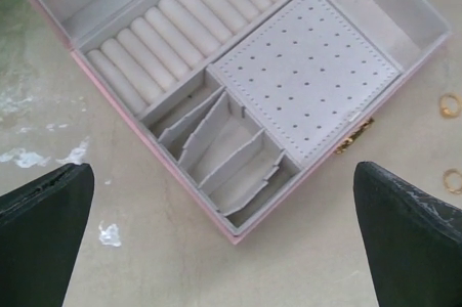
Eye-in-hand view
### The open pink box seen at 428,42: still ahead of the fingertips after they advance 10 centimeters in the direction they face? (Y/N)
Y

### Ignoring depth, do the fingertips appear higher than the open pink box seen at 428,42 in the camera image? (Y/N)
N.

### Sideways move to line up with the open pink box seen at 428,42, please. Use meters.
It comes to 0.16 meters to the right.

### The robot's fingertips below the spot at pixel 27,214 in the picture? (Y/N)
N.

